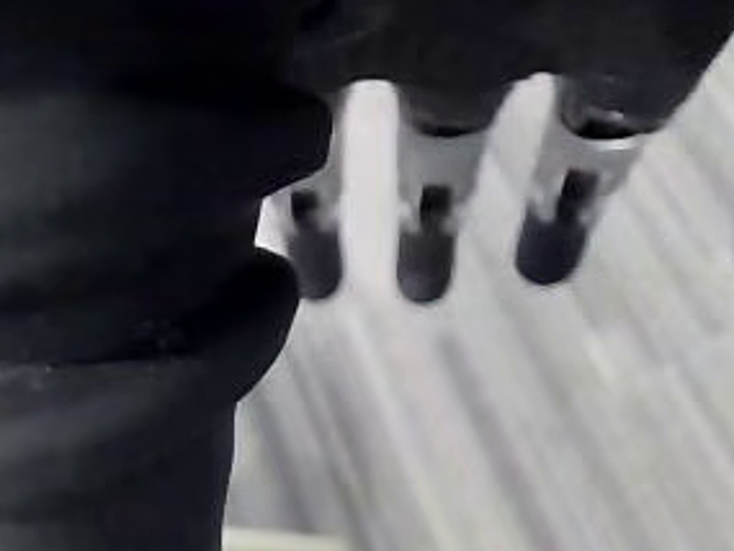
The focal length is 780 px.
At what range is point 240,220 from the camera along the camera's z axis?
0.06m

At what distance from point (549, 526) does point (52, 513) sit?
2.049 feet

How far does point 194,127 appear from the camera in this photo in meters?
0.05

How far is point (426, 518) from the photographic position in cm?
68.8

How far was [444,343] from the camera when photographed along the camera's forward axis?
711mm

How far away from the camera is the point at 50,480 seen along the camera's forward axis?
0.181 ft

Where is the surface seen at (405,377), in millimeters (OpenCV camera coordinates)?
(36, 96, 727)

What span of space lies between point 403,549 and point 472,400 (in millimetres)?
151

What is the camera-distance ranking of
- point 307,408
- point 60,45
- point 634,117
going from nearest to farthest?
point 60,45
point 634,117
point 307,408

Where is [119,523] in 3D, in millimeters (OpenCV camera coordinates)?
(-19, 19, 60)

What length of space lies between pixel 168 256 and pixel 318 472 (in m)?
0.73

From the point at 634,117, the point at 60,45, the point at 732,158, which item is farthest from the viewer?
the point at 732,158

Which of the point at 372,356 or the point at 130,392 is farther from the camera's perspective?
the point at 372,356

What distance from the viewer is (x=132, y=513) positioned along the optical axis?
61 mm

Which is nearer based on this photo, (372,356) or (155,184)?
(155,184)

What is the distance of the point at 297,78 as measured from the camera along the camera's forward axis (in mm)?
68

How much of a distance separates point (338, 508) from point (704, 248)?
0.40m

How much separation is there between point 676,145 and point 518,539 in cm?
35.0

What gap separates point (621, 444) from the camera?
609 millimetres

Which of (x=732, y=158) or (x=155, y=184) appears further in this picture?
(x=732, y=158)

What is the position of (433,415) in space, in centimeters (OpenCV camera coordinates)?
(6.1, 12.9, 70.4)

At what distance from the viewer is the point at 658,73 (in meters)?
0.10

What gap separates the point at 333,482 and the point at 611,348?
0.30 m
